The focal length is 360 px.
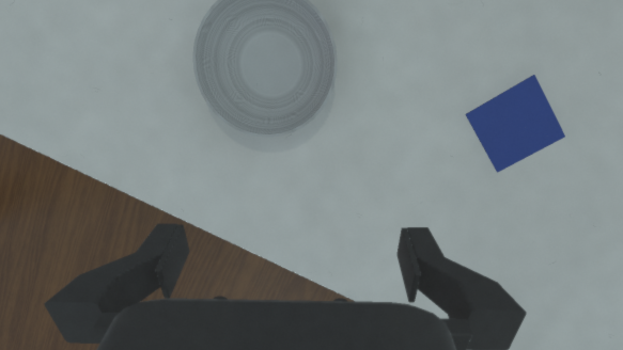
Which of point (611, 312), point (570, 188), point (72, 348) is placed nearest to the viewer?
point (570, 188)

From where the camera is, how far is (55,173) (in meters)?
1.285

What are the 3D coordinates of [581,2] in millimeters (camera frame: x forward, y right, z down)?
(363, 268, -171)

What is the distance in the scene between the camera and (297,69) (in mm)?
406

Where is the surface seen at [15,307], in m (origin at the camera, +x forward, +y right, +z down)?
(1.470, -1.197, 0.539)

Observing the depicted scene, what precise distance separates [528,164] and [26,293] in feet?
5.873

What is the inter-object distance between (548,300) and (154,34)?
571mm

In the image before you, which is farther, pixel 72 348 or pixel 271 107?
pixel 72 348

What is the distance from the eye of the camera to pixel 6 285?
144.4 centimetres

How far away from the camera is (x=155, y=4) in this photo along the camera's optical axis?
40.7 cm

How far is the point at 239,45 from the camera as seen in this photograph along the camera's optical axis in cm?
40.5

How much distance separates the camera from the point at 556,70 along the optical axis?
38.2cm

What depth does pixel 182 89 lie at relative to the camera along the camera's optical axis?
16.92 inches

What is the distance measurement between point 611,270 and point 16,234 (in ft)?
5.731

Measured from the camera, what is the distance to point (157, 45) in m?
0.419

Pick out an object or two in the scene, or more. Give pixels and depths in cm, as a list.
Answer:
- tile (515,124): 39.9 cm

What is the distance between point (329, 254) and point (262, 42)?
26.8 cm
